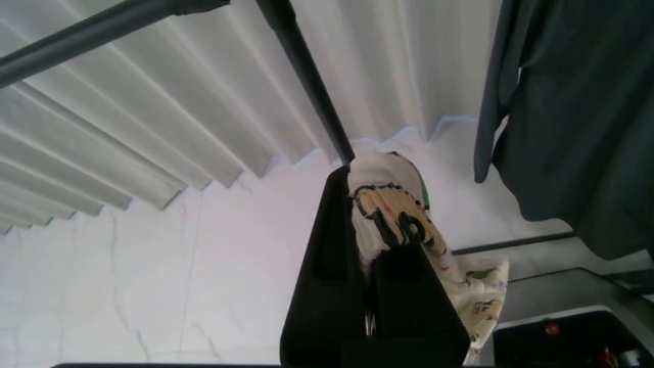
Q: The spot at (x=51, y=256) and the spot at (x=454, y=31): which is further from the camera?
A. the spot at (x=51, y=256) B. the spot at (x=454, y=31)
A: A.
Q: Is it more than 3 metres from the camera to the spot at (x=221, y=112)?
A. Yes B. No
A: B.
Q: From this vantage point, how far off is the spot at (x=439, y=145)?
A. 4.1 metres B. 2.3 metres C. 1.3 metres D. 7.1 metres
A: C.
